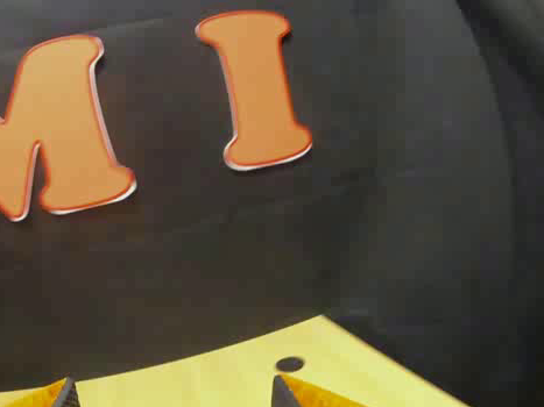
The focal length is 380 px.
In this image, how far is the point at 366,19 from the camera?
676 mm

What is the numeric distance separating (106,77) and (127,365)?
1.944 ft

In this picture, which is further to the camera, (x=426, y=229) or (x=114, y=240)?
(x=426, y=229)

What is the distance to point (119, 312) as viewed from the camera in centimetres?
58.8

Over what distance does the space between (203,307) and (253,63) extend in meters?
0.501

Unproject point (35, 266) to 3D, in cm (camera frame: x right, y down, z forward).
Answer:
(-37.3, 11.6, 50.3)

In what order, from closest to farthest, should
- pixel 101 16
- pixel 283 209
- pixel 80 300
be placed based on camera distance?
pixel 101 16 < pixel 80 300 < pixel 283 209

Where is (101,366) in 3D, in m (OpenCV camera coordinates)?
(-0.306, 0.357, 0.593)

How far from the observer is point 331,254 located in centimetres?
77.0

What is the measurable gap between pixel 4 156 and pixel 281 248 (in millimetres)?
516

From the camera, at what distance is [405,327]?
844 millimetres

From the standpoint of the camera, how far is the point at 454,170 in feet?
2.306

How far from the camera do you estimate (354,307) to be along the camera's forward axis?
847mm

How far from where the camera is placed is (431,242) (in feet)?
2.524

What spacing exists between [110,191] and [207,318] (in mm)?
335

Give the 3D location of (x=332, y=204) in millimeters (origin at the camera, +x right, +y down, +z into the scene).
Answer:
(121, 0, 737)

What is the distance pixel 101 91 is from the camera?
0.485 meters

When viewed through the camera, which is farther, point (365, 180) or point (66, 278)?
point (365, 180)

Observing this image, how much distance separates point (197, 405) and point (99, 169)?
1.472ft

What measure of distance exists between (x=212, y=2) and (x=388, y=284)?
743mm

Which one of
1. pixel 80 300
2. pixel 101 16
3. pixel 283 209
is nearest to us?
pixel 101 16

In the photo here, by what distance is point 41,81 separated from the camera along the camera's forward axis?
1.424 feet

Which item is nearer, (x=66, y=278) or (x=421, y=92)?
(x=66, y=278)
